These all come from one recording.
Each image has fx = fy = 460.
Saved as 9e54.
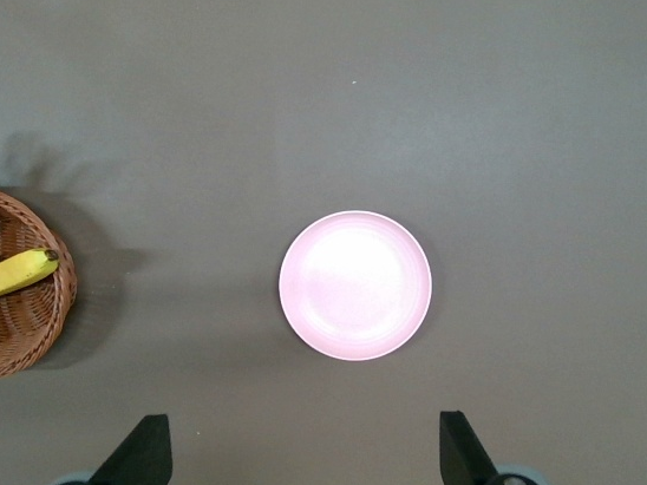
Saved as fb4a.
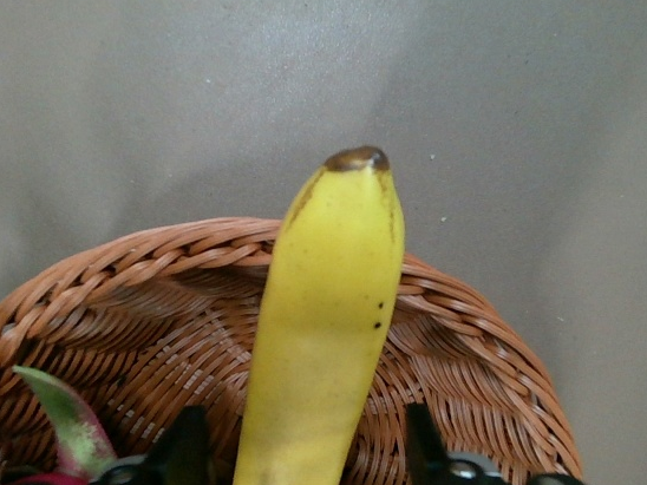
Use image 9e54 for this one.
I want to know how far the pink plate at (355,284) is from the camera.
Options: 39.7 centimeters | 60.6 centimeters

60.6 centimeters

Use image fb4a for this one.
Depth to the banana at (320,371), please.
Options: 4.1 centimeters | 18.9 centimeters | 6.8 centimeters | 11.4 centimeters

11.4 centimeters

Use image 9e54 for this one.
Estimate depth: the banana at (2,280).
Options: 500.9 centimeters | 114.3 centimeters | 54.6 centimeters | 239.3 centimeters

54.6 centimeters

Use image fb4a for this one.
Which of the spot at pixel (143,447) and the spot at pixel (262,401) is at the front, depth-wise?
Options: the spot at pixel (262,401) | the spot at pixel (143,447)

the spot at pixel (262,401)

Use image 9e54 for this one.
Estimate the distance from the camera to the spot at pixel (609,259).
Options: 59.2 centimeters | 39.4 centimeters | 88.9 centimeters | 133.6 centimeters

59.2 centimeters

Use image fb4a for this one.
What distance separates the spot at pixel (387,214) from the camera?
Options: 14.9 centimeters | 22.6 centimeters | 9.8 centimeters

9.8 centimeters

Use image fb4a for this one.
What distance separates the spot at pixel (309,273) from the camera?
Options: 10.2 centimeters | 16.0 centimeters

10.2 centimeters

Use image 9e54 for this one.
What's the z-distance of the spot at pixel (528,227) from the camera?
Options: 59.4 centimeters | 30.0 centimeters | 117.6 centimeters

59.4 centimeters

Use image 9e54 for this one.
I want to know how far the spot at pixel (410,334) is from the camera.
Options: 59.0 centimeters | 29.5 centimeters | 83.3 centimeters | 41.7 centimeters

59.0 centimeters

